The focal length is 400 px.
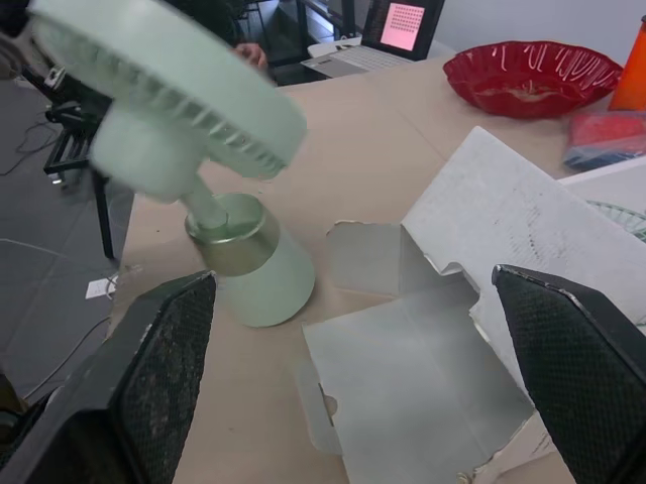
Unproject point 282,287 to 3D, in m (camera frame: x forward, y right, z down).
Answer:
(0.307, -0.032, 0.035)

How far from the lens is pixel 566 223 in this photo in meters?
0.18

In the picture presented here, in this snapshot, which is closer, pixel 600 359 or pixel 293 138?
pixel 600 359

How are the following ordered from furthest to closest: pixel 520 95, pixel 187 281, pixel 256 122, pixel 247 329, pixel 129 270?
pixel 520 95 → pixel 129 270 → pixel 247 329 → pixel 256 122 → pixel 187 281

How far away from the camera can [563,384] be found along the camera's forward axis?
73mm

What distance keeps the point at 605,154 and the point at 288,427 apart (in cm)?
41.1

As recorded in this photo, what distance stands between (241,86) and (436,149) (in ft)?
1.26

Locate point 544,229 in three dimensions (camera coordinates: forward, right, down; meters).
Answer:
(0.188, 0.105, -0.006)

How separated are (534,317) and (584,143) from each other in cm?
44.7

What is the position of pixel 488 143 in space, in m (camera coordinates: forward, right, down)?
(0.231, 0.096, -0.058)

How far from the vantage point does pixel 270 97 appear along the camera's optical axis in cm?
18.4

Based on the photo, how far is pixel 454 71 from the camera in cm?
61.1

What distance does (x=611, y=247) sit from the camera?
16.1cm

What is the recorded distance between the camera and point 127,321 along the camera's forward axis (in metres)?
0.07

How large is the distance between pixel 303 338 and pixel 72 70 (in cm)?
22.7

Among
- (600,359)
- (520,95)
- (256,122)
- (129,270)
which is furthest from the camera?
(520,95)

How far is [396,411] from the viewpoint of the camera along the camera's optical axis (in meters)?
0.26

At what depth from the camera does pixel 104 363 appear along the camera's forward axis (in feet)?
0.20

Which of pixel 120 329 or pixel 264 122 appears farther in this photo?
pixel 264 122

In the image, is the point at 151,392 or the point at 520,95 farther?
the point at 520,95

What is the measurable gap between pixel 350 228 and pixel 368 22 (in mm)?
1077

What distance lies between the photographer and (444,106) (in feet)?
1.96

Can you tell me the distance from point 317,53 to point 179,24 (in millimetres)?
1198
